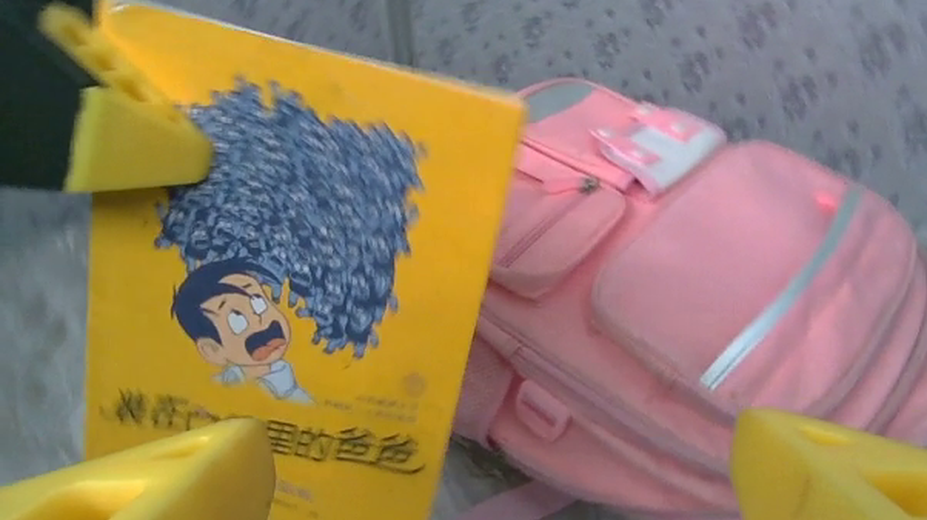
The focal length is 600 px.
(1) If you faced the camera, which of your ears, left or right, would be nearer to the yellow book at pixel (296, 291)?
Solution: right
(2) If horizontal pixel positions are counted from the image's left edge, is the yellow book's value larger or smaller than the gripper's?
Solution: smaller
